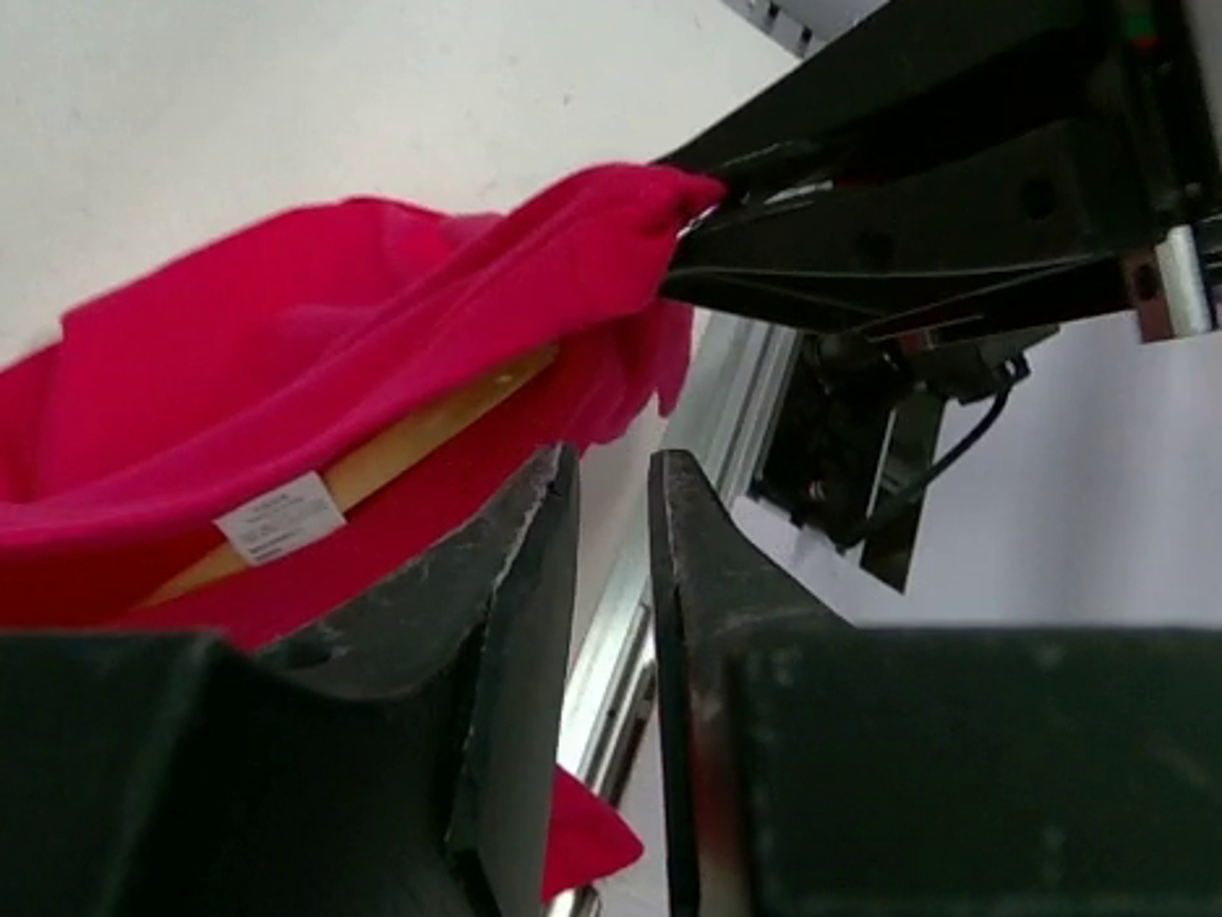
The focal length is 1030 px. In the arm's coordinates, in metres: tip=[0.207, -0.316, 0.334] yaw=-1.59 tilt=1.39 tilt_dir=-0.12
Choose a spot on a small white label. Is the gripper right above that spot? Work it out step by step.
Small white label: at (283, 521)
Going straight down, the gripper lands at: (259, 724)
Gap right in the picture: about -0.030 m (as if seen from straight overhead; perspective puts the point's pixel right of the landing spot)
Gap up in the picture: about 0.018 m
Picture right, in the arm's axes = (cos(yaw), sin(yaw)) = (cos(-1.59), sin(-1.59)) = (-0.019, -1.000)
Picture up, in the arm's axes = (-sin(yaw), cos(yaw)) = (1.000, -0.019)
Move = gap right * picture right + gap up * picture up = -0.030 * (-0.019, -1.000) + 0.018 * (1.000, -0.019) = (0.019, 0.030) m
Goal = tip + move = (0.207, -0.316) + (0.019, 0.030) = (0.226, -0.286) m
Length of the move = sqrt(0.019^2 + 0.030^2) = 0.036 m
Lined up (within 0.02 m)? 0.036 >= 0.02, so no
